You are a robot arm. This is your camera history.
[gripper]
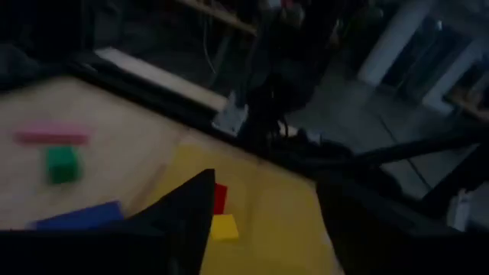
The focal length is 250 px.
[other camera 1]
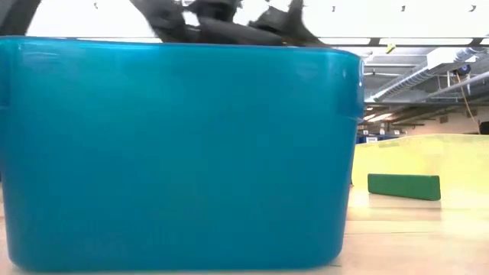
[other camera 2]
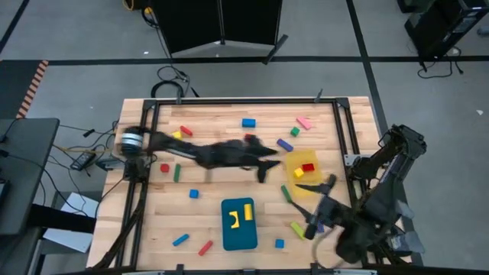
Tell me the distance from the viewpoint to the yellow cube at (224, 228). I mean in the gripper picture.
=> 25.6 centimeters
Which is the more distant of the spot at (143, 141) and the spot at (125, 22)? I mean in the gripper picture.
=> the spot at (125, 22)
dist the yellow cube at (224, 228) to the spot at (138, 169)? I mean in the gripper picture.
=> 15.6 centimeters
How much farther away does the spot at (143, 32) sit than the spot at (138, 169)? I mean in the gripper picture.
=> 264.2 centimeters
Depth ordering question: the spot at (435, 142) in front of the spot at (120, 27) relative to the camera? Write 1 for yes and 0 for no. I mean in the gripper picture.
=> 1
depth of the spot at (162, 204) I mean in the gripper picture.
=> 7.3 centimeters
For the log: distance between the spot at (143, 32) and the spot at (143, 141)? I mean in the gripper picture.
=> 309.5 centimeters
